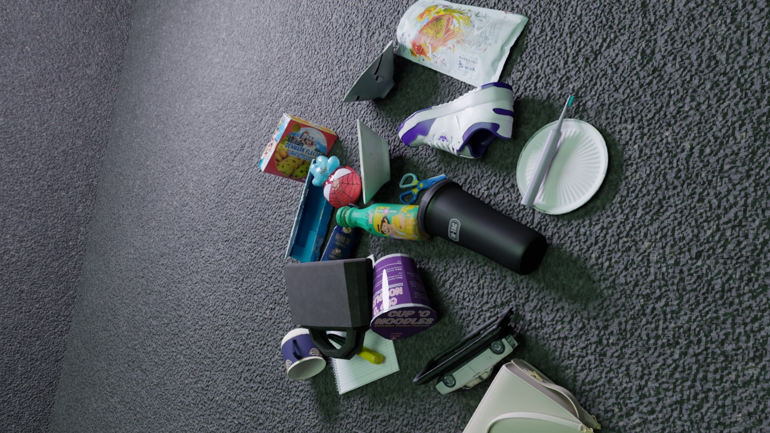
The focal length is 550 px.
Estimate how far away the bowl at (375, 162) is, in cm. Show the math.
Opposite edges: (359, 119), (365, 204)
True span parallel to the image plane ≈ 17.6 cm
Span in pixels = √((365 - 359)² + (204 - 119)²) = 85 px
Distance from the camera = focal length · true span / span in pixels = 550 · 17.6 / 85 = 113.9 cm
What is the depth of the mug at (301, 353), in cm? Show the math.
Opposite edges: (288, 332), (313, 376)
True span parallel to the image plane ≈ 11.1 cm
Span in pixels = √((313 - 288)² + (376 - 332)²) = 51 px
Distance from the camera = focal length · true span / span in pixels = 550 · 11.1 / 51 = 119.7 cm
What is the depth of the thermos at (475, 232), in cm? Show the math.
Opposite edges: (422, 196), (538, 265)
True span parallel to the image plane ≈ 22.8 cm
Span in pixels = √((538 - 422)² + (265 - 196)²) = 135 px
Distance from the camera = focal length · true span / span in pixels = 550 · 22.8 / 135 = 92.9 cm
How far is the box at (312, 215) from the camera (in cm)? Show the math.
Opposite edges: (330, 157), (302, 262)
True span parallel to the image plane ≈ 25.5 cm
Span in pixels = √((330 - 302)² + (262 - 157)²) = 109 px
Distance from the camera = focal length · true span / span in pixels = 550 · 25.5 / 109 = 128.7 cm
